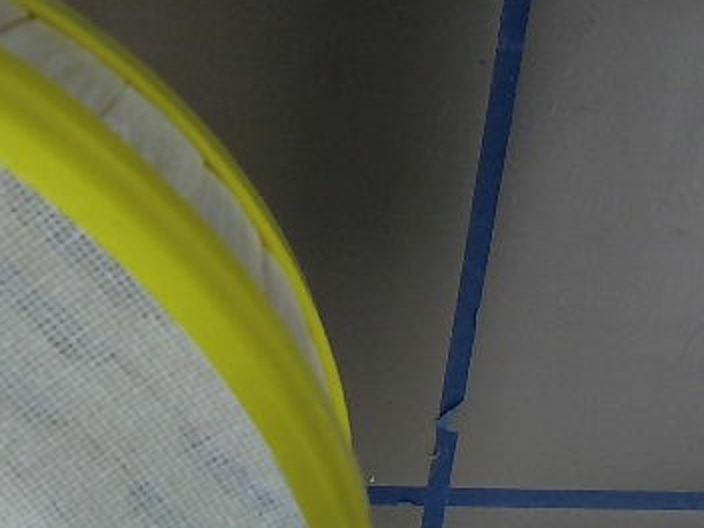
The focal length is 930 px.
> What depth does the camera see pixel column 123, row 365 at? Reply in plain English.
Looks like 14.4 centimetres.
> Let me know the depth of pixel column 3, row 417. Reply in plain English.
14.9 centimetres from the camera.
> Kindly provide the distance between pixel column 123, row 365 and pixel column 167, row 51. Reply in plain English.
21.4 centimetres or so.
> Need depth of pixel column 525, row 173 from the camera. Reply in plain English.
That's 36.9 centimetres.
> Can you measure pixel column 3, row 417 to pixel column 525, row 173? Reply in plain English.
My estimate is 26.0 centimetres.
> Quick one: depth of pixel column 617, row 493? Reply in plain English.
The camera is 43.1 centimetres from pixel column 617, row 493.
